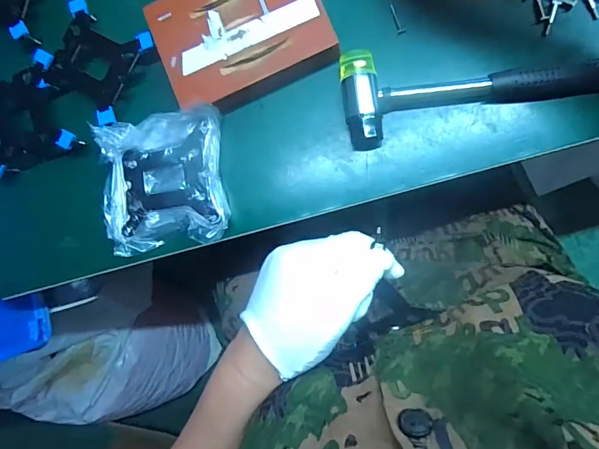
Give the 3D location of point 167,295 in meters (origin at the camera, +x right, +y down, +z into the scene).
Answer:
(-0.291, 0.154, 0.933)

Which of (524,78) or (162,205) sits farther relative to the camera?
(162,205)

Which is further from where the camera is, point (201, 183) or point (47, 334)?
point (47, 334)

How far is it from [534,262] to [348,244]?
27.3 centimetres

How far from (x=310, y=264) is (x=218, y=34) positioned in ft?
0.67

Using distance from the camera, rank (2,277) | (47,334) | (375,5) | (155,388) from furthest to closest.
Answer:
(155,388), (47,334), (2,277), (375,5)

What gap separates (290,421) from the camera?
10.13 inches

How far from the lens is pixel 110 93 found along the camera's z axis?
36.2cm

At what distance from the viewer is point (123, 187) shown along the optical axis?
1.184ft

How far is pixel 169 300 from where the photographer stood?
0.94 metres

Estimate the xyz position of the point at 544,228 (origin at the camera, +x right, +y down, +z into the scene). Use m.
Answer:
(0.295, 0.004, 0.509)

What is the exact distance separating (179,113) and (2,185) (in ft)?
0.65

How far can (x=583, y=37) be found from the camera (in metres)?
0.32

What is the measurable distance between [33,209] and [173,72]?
0.21 m

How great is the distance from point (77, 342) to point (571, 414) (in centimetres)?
80.1

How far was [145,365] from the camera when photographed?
925 mm

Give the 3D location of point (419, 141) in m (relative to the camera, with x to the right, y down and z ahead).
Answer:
(0.099, -0.069, 0.344)

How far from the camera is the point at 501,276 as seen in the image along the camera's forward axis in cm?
32.4

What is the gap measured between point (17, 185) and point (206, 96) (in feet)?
0.71

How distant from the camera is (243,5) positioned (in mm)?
335

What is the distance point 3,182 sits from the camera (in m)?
0.39

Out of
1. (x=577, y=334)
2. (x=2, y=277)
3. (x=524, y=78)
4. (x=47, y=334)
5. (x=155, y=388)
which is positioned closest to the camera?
(x=577, y=334)

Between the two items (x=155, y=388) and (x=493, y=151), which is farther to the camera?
(x=155, y=388)
